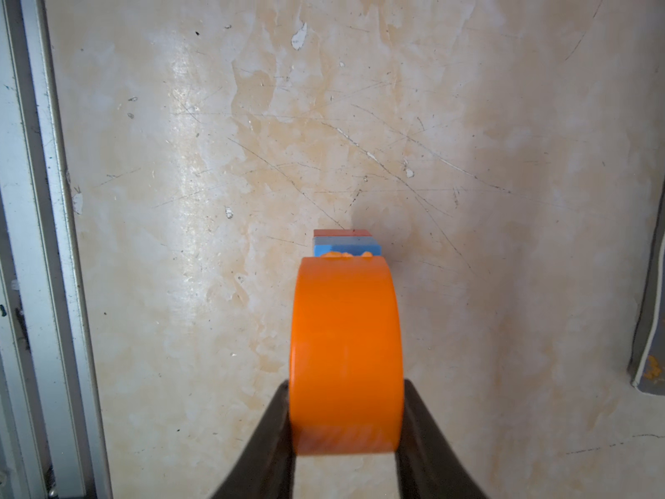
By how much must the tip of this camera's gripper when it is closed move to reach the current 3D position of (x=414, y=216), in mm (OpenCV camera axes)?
(65, -75, 134)

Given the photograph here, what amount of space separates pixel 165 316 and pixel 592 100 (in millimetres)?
386

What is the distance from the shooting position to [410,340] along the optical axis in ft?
0.839

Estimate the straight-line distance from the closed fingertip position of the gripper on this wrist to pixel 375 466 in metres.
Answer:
0.248

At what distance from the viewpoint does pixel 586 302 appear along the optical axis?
0.864ft

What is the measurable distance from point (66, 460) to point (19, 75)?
28.3 centimetres

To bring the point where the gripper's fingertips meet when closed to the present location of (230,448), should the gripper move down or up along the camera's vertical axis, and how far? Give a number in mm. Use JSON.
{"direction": "down", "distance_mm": 122}

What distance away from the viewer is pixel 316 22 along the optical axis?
193mm

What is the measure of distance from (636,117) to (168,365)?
0.443 m

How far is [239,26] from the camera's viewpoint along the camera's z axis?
7.51 inches

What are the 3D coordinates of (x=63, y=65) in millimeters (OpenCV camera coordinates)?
(-176, -113, 188)

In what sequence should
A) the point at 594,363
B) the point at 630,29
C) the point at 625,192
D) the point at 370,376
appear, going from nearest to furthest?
the point at 370,376, the point at 630,29, the point at 625,192, the point at 594,363

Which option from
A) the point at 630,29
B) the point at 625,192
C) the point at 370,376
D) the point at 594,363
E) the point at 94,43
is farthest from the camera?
the point at 594,363

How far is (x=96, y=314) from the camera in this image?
227mm

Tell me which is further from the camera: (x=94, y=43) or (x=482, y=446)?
(x=482, y=446)

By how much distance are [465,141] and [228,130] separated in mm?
183

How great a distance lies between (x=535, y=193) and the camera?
23.4cm

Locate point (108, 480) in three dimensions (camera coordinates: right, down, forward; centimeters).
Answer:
(-20.4, 19.7, 26.5)

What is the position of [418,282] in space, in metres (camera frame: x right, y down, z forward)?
(0.077, 0.027, 0.243)

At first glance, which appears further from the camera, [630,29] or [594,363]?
[594,363]

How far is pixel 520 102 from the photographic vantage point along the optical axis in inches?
8.51

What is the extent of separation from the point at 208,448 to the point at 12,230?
22.2cm

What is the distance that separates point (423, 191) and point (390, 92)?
7.5 cm

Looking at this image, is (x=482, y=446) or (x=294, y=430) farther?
(x=482, y=446)

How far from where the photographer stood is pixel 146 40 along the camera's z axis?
0.189 meters

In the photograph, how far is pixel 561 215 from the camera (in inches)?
9.48

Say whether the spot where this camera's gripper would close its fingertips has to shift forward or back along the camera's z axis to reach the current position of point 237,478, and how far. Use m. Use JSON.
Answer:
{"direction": "back", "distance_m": 0.034}
